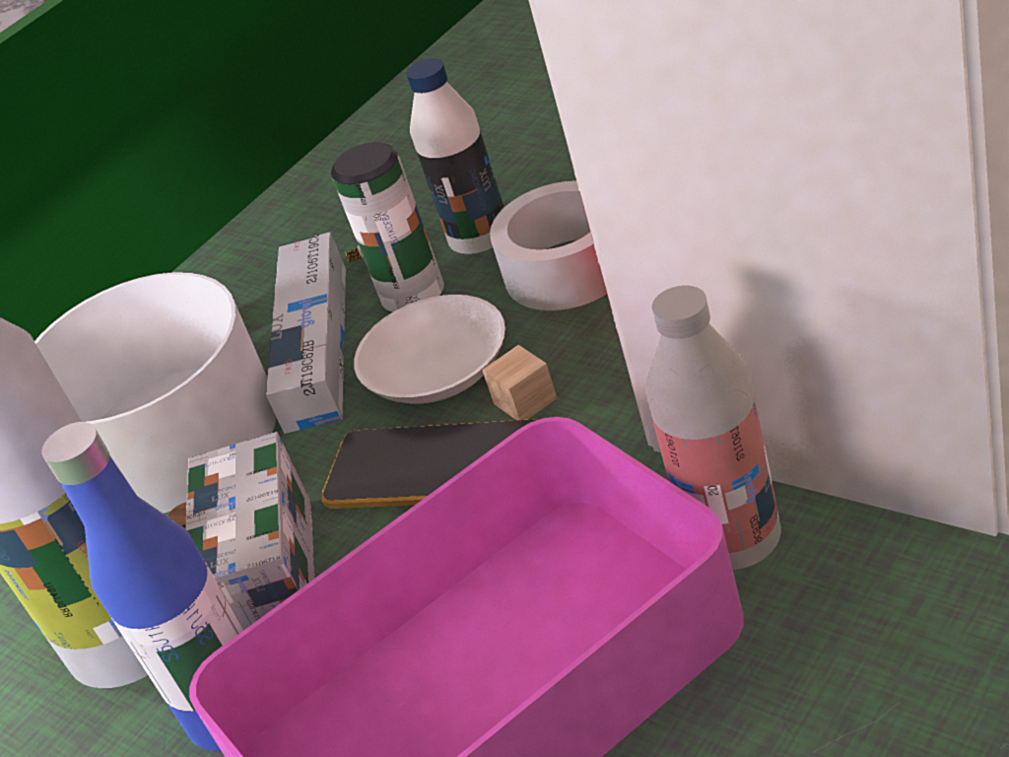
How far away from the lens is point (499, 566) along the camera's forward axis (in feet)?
3.095

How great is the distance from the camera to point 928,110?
69.5 cm

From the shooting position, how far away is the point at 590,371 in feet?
3.514

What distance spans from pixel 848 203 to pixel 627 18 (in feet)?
0.485

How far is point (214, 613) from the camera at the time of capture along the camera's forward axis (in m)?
0.842

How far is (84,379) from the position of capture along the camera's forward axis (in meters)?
1.157

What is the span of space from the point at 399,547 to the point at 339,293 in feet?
1.174

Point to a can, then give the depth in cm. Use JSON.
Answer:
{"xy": [386, 225], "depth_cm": 112.4}

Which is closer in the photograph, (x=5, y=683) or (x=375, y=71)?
(x=5, y=683)

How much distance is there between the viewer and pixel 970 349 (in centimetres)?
77.9

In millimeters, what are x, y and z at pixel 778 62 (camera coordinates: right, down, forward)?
(134, -154, 723)

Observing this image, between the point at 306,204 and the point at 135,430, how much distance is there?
39.2 centimetres

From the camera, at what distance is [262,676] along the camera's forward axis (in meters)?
0.872

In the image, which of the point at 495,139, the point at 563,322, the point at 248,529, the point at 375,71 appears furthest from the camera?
the point at 375,71

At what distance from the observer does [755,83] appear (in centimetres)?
74.0

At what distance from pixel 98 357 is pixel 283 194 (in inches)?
11.42

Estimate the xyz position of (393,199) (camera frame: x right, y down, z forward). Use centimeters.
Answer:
(-8.4, -13.5, 111.5)

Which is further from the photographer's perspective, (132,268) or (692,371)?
(132,268)
